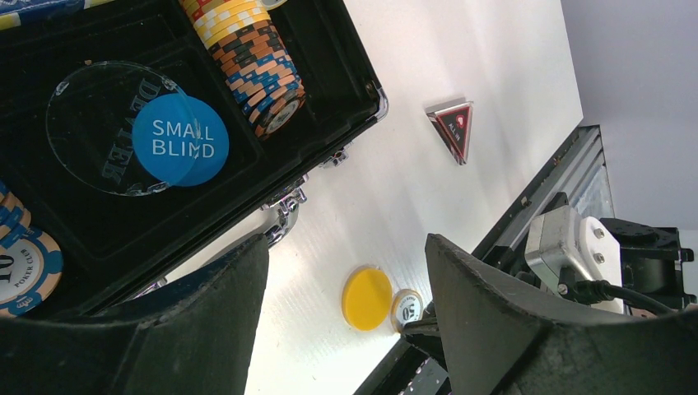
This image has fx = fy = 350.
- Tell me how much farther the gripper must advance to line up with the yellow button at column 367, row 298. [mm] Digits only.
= 38
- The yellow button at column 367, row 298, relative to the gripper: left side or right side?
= right
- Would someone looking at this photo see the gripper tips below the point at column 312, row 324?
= no
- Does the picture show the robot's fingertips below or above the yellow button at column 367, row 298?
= above
